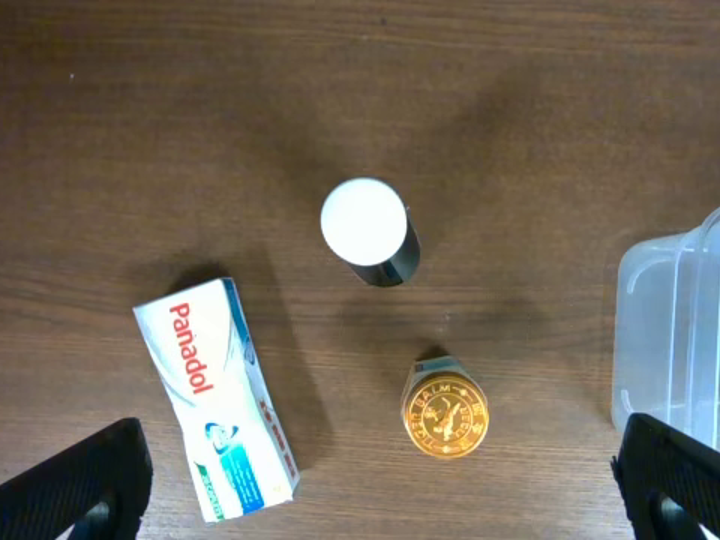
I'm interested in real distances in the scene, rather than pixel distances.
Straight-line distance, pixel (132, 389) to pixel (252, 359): 79 millimeters.
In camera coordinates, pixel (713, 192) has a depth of 262 millimeters.
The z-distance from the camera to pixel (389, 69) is 281 millimeters.
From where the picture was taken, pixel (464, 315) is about 274 millimeters away.
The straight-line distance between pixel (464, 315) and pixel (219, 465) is 152 millimeters.
